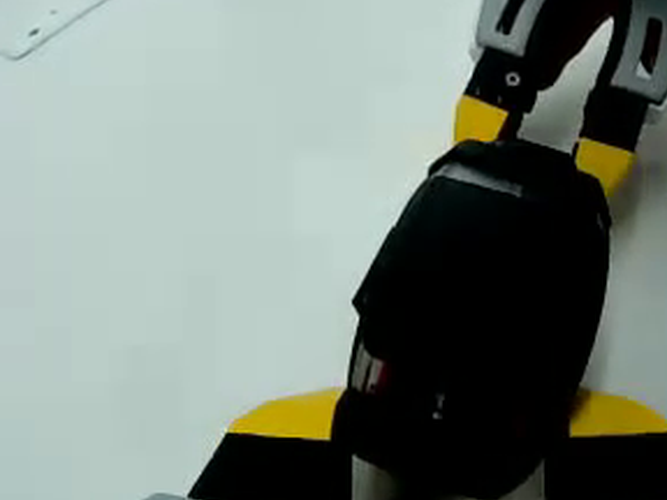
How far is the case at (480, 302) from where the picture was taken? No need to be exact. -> approx. 8 cm
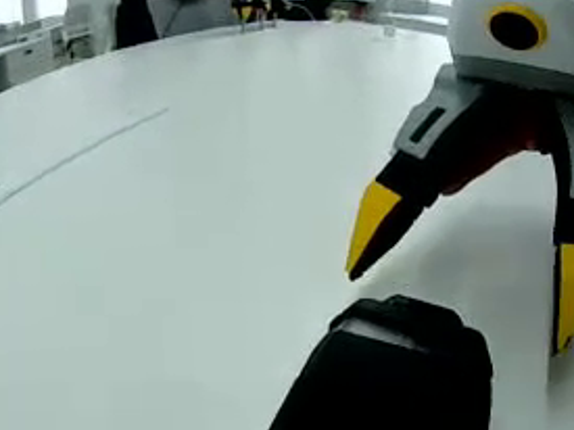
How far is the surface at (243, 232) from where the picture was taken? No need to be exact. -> approx. 30 cm
